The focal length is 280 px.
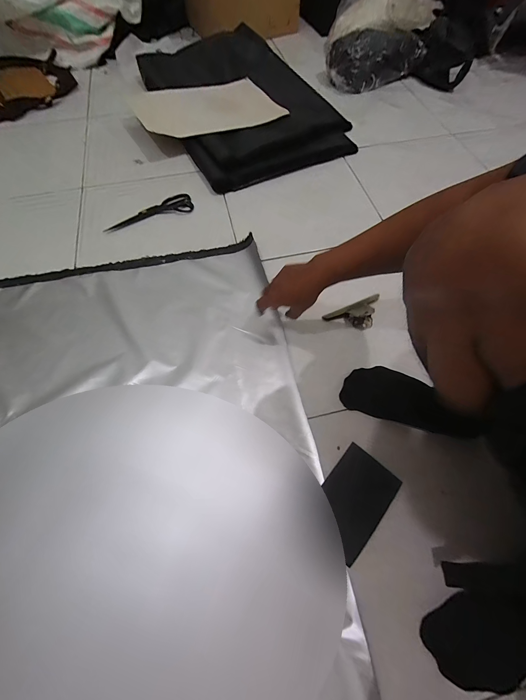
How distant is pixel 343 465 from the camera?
49.6cm

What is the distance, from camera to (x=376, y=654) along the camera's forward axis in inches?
15.05

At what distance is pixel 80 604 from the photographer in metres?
0.429

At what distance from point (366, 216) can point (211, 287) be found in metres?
0.494

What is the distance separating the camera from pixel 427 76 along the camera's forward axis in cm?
112.2

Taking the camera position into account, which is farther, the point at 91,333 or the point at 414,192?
the point at 414,192

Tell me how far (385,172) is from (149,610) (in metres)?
1.163

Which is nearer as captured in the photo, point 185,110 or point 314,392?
point 314,392

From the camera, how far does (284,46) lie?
1259mm

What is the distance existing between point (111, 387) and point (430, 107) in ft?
4.647

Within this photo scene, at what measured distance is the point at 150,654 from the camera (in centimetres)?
39.6

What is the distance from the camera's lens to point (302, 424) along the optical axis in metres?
0.524

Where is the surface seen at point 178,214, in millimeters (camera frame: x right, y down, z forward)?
(-229, -369, 766)

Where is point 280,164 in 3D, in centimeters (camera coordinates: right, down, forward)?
(5.1, -56.1, 85.1)

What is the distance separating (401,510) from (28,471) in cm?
61.4

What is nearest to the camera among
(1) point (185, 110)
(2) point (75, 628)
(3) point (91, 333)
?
(2) point (75, 628)

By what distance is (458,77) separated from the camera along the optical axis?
1089mm

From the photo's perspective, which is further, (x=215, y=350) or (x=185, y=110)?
(x=185, y=110)

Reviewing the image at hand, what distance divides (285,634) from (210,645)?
10.9cm

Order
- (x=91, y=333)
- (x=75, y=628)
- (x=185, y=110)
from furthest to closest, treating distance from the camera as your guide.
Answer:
(x=185, y=110), (x=91, y=333), (x=75, y=628)

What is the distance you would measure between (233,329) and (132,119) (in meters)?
0.866

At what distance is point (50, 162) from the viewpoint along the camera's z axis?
3.713 ft

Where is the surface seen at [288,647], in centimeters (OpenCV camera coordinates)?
(3.5, 41.6, 39.3)
